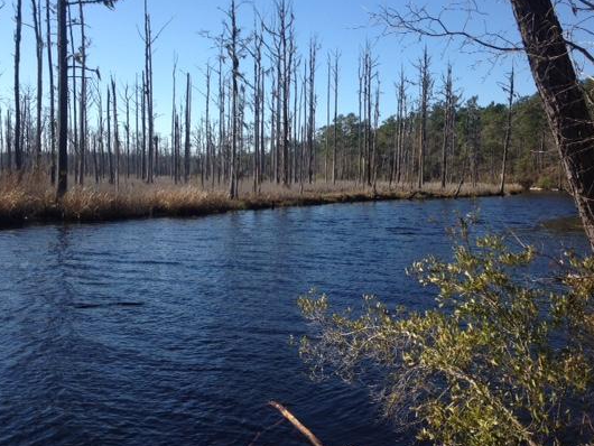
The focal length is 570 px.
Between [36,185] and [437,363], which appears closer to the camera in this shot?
[437,363]

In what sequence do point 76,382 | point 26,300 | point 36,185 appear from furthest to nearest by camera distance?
point 36,185 > point 26,300 > point 76,382

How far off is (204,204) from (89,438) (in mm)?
21892

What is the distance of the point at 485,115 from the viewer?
75803 millimetres

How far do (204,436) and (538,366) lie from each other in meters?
2.76

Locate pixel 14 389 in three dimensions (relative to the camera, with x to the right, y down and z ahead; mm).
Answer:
(-2749, 1617, 5503)

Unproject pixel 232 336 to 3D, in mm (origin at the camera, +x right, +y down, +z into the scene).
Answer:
(-848, 1497, 7461)

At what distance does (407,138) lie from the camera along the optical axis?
221ft

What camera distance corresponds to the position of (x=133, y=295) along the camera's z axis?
9631 millimetres

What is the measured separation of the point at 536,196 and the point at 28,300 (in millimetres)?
44602

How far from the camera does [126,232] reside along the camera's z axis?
709 inches

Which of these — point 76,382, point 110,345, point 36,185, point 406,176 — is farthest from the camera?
point 406,176

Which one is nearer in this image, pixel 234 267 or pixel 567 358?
pixel 567 358

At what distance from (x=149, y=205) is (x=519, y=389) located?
21096 mm

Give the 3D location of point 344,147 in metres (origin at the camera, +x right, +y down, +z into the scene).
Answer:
(6.47, -10.27, 77.21)

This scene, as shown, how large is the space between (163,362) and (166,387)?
0.72m

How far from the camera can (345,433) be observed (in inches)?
191

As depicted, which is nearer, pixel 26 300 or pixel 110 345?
pixel 110 345

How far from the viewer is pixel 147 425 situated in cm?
485

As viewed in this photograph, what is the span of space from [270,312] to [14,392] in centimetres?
407

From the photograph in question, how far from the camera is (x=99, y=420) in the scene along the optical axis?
16.1ft

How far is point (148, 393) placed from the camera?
5510 mm

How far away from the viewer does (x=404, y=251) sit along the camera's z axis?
15.0 meters
